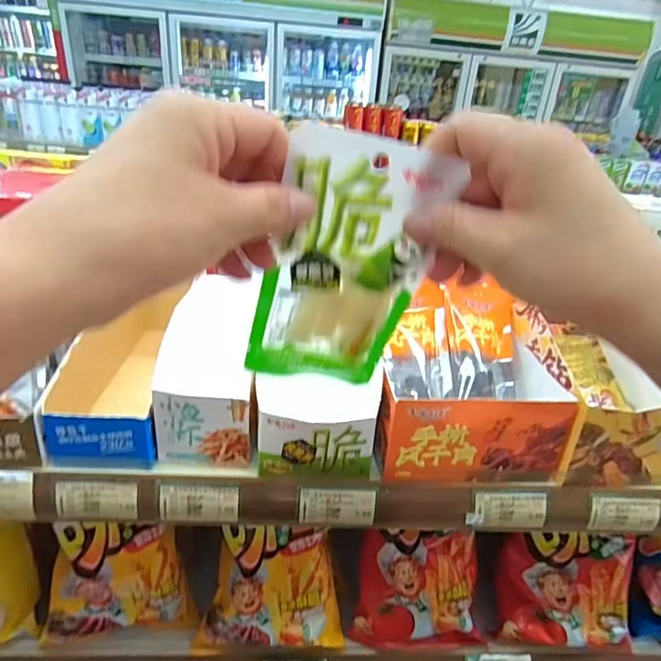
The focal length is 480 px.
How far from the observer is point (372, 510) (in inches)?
14.64

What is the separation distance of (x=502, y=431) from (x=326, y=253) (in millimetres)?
211

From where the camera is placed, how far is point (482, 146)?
0.202m

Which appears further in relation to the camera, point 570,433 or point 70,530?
point 70,530

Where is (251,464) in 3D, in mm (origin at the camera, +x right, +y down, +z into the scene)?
(-62, 105, 374)

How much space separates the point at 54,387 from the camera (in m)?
0.366

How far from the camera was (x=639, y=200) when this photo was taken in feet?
2.236

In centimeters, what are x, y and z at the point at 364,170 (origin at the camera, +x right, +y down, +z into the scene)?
(1.5, -7.3, 21.9)

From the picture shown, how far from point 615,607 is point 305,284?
0.482 metres

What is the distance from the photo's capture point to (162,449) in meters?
0.368

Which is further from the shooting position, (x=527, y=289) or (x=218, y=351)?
(x=218, y=351)

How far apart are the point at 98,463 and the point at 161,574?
0.517 feet

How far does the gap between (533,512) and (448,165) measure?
0.294 m

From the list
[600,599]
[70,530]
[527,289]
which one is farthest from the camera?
[600,599]

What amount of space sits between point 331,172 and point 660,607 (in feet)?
1.891

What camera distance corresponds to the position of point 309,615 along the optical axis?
1.519 ft

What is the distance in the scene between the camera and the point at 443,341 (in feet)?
1.403

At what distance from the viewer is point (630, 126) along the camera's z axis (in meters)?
2.113

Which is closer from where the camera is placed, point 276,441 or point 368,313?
point 368,313

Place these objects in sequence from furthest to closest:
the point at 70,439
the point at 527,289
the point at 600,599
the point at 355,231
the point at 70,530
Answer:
1. the point at 600,599
2. the point at 70,530
3. the point at 70,439
4. the point at 355,231
5. the point at 527,289

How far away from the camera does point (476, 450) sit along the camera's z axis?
1.204 feet

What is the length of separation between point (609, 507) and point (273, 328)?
312 millimetres

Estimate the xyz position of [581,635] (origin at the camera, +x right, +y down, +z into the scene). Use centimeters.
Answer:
(25.1, 30.6, 47.8)
